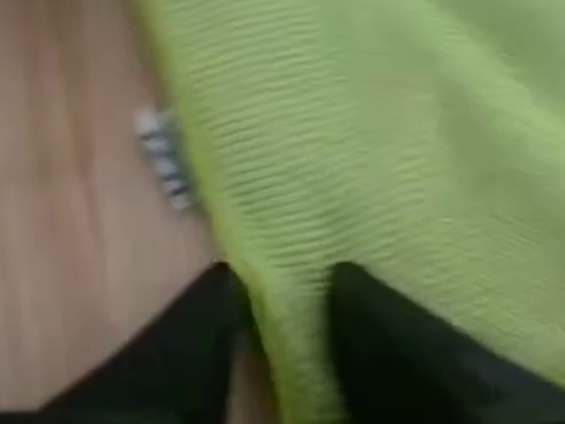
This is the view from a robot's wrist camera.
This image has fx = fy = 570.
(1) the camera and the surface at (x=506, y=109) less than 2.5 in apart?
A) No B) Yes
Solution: A
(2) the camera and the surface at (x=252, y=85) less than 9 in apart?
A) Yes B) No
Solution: A
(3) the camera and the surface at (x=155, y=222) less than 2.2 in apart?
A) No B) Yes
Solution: A
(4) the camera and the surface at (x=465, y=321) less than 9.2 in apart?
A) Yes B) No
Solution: A
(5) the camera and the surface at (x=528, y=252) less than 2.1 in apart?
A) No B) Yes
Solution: A
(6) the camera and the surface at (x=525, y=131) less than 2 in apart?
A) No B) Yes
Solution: A
